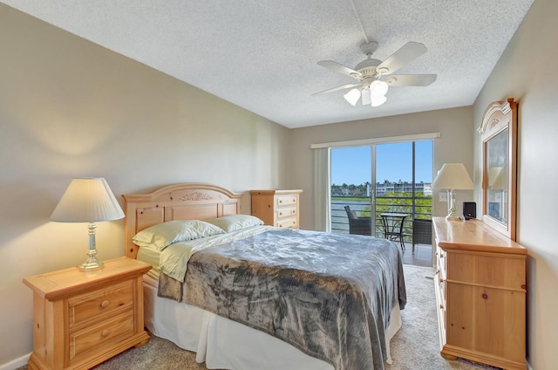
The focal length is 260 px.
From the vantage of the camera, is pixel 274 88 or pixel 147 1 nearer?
pixel 147 1

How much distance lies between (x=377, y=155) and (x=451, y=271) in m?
2.98

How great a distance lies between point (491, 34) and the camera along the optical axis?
2.04 meters

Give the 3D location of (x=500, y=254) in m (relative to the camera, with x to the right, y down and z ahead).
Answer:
(1.51, 0.47, 1.75)

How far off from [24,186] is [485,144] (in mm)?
4293

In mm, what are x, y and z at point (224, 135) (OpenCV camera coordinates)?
(-778, -703, 3656)

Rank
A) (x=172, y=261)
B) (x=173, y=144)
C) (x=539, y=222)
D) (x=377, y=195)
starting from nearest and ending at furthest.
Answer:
1. (x=539, y=222)
2. (x=172, y=261)
3. (x=173, y=144)
4. (x=377, y=195)

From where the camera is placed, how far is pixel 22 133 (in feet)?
6.06

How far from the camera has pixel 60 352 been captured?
1.61 m

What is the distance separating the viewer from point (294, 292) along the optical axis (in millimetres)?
1568

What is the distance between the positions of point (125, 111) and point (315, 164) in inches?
136

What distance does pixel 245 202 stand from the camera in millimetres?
4082

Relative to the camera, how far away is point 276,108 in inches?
157

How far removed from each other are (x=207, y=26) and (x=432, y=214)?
162 inches

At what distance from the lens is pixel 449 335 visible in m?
1.91

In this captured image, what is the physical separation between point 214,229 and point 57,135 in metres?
1.53

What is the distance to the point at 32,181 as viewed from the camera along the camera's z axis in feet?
6.20

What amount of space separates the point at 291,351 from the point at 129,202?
191 centimetres

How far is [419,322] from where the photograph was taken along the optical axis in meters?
2.43

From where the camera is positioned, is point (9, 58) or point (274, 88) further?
point (274, 88)

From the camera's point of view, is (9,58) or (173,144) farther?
(173,144)

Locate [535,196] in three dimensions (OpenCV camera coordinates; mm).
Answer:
(1644, 75, 1640)

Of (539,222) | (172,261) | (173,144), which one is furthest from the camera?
(173,144)
